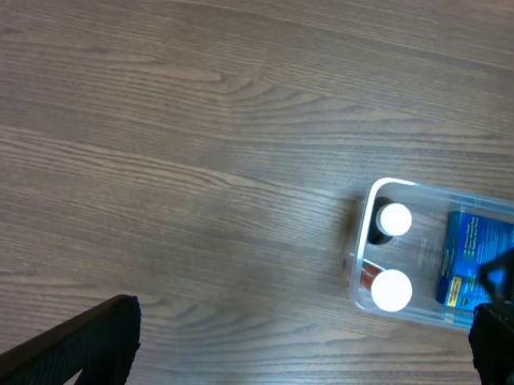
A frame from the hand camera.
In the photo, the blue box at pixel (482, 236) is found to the right of the gripper.
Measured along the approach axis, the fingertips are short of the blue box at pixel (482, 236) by 27 cm.
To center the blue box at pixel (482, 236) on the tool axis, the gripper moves 21 cm right and 15 cm down.
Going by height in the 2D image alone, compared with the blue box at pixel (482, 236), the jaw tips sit lower.
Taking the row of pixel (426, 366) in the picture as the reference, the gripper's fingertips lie above it.
